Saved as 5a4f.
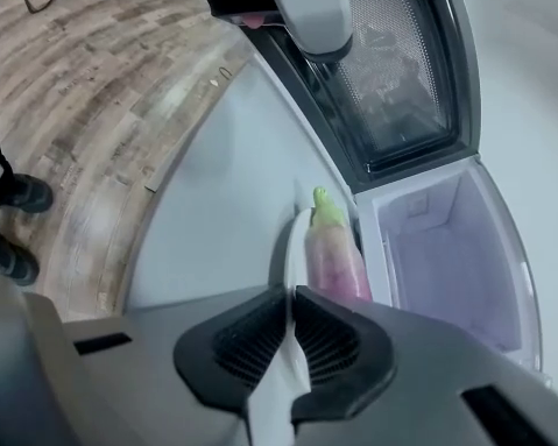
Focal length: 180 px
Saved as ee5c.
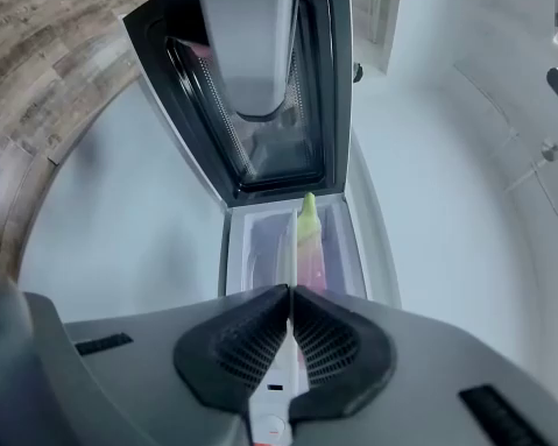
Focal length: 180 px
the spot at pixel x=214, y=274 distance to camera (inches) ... 12.3
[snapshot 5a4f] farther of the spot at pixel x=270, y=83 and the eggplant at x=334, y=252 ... spot at pixel x=270, y=83
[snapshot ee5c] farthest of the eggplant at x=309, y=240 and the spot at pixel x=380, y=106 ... spot at pixel x=380, y=106
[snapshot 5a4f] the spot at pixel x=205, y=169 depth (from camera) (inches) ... 3.8
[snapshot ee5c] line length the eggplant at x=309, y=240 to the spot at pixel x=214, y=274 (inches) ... 9.0
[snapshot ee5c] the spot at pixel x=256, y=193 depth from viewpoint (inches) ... 12.9
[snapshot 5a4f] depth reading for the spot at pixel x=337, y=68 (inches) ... 6.1
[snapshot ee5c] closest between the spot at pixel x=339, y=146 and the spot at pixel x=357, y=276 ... spot at pixel x=339, y=146
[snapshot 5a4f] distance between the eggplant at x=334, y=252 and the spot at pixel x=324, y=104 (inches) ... 7.3
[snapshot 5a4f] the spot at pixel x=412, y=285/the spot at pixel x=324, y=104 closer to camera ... spot at pixel x=324, y=104
